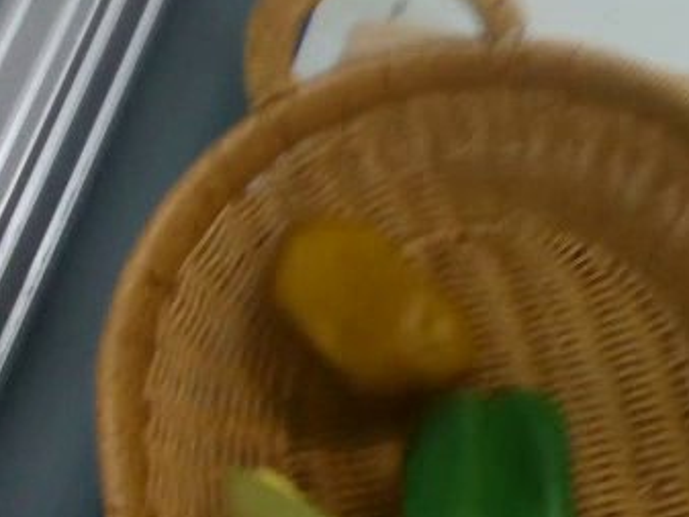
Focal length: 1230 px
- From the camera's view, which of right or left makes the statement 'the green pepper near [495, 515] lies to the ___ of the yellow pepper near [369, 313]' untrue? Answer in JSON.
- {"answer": "left"}
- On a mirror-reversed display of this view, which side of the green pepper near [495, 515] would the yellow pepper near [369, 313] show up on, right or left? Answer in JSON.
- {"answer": "right"}
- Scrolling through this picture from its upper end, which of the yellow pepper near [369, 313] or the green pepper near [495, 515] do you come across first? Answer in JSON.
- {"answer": "the yellow pepper"}
